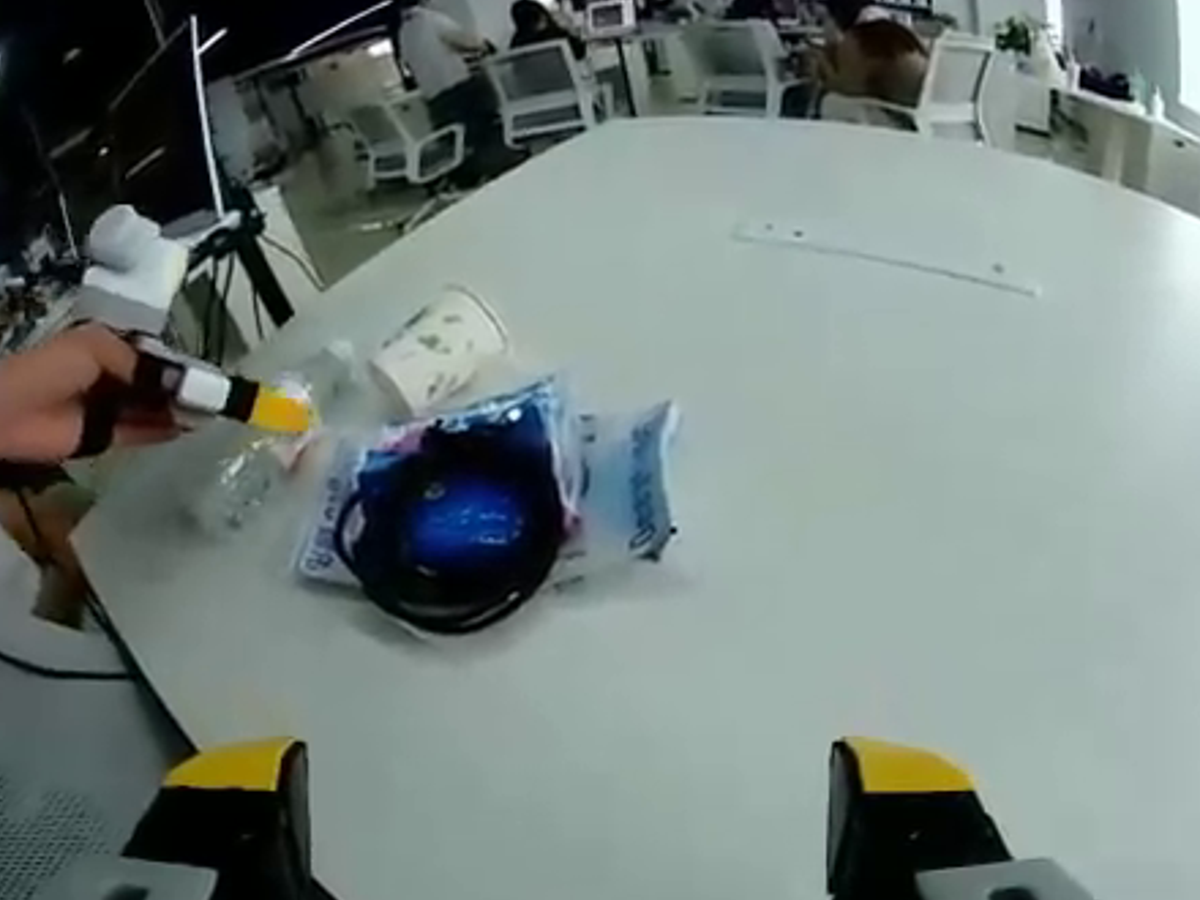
Quick one: depth of the cup located at column 437, row 350?
A) 0.22 m
B) 0.36 m
B)
Check the length of the cup located at column 437, row 350.
A) 0.09 m
B) 0.06 m
A)
